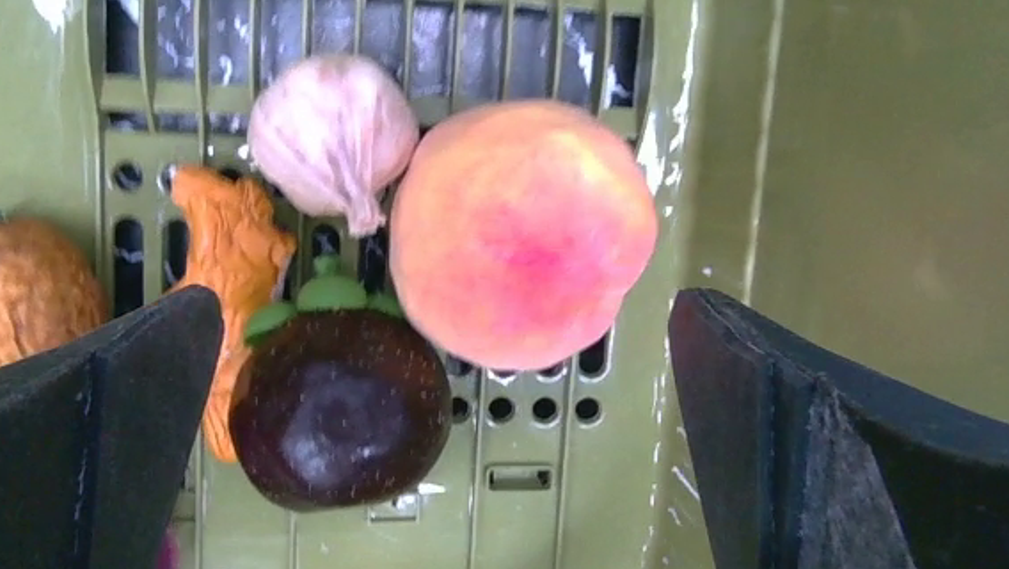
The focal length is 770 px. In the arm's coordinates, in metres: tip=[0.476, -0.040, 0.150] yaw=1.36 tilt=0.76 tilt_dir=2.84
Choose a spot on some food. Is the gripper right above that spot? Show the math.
Food: at (524, 216)
Spot straight below the gripper: (432, 254)
Error right in the picture ≈ 0.023 m
Error up in the picture ≈ 0.011 m
Picture right, in the arm's axes = (cos(yaw), sin(yaw)) = (cos(1.36), sin(1.36)) = (0.209, 0.978)
Picture up, in the arm's axes = (-sin(yaw), cos(yaw)) = (-0.978, 0.209)
Move = error right · picture right + error up · picture up = 0.023 · (0.209, 0.978) + 0.011 · (-0.978, 0.209) = (-0.006, 0.025) m
New position = tip + move = (0.476, -0.040) + (-0.006, 0.025) = (0.470, -0.015) m
Distance to move = √((-0.006)² + 0.025²) = 0.026 m
Lined up (within 0.02 m)? 0.026 ≥ 0.02, so no
